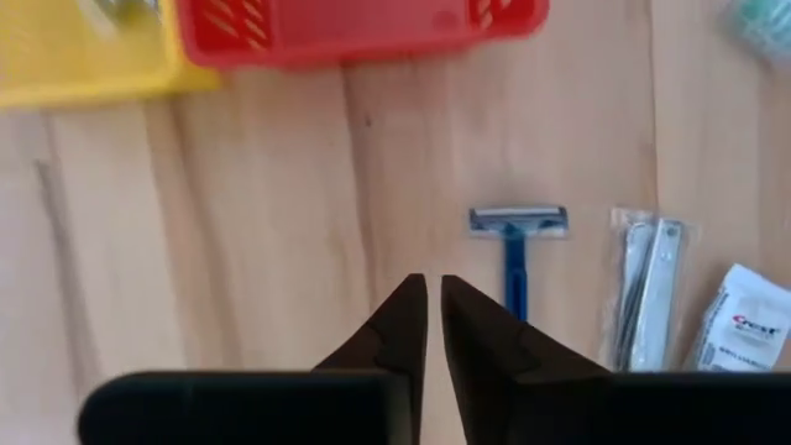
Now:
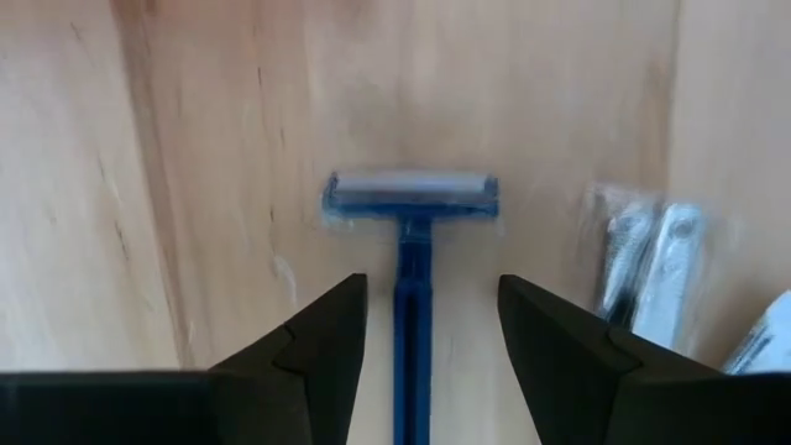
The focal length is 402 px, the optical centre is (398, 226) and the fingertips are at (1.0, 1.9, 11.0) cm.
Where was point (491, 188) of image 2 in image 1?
[562, 212]
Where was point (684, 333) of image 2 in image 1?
[677, 295]
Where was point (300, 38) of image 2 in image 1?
[448, 135]
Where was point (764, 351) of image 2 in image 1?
[726, 301]
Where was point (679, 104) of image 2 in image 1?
[661, 161]
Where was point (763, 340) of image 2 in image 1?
[724, 295]
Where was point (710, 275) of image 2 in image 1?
[689, 258]
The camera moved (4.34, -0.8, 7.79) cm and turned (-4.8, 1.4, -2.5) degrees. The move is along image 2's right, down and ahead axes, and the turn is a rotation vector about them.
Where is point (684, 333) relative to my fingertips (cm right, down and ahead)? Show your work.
Match in image 1: (677, 295)
Lens distortion: small
With the camera's turn undone = (677, 295) rotated by (4.8, -1.4, 2.5) degrees = (657, 271)
Disparity in y = 271 - 333 = -62 px
Pixels from centre = 271 - 226 = 45 px
Depth = (focal length * move down - pixels from centre * move ahead) / disparity = (402 * (-0.8) - 45 * 7.79) / (-62) = (-321.6 - 350.55) / (-62) = -672.15 / (-62) = 10.8 cm
Right of the camera = (x - centre x) * depth / focal length = (684 - 398) * 10.8 / 402 = 7.7 cm
Down from the camera = (y - centre y) * depth / focal length = (333 - 226) * 10.8 / 402 = 2.9 cm
From the fingertips = (right, down, depth) - fingertips = (7.7, 2.9, 10.8) - (1.0, 1.9, 11.0) = (6.7, 1.0, -0.2) cm
Between the fingers? no
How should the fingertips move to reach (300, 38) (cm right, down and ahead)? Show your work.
Match in image 1: (448, 135)
Lens distortion: small
With the camera's turn undone = (448, 135) rotated by (4.8, -1.4, 2.5) degrees = (444, 101)
Disparity in x = 444 - 300 = 144 px
Pixels from centre = 444 - 398 = 46 px
Depth = (focal length * move right - pixels from centre * move ahead) / disparity = (402 * 4.34 - 46 * 7.79) / 144 = (1744.68 - 358.34) / 144 = 1386.34 / 144 = 9.6 cm
Right of the camera = (x - centre x) * depth / focal length = (300 - 398) * 9.6 / 402 = -2.3 cm
Down from the camera = (y - centre y) * depth / focal length = (38 - 226) * 9.6 / 402 = -4.5 cm
From the fingertips = (right, down, depth) - fingertips = (-2.3, -4.5, 9.6) - (1.0, 1.9, 11.0) = (-3.3, -6.4, -1.4) cm
Between the fingers? no
